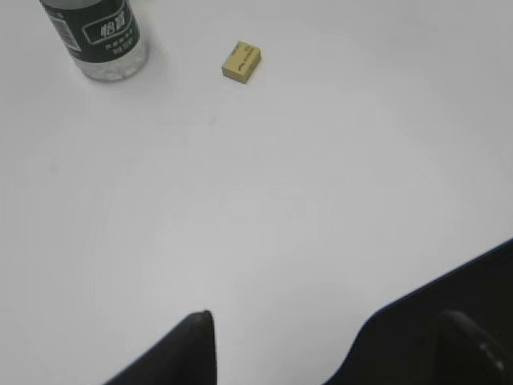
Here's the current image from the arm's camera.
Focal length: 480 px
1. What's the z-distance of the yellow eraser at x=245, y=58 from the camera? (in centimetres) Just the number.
40.5
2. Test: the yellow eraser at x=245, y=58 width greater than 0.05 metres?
No
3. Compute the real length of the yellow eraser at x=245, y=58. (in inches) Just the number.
1.3
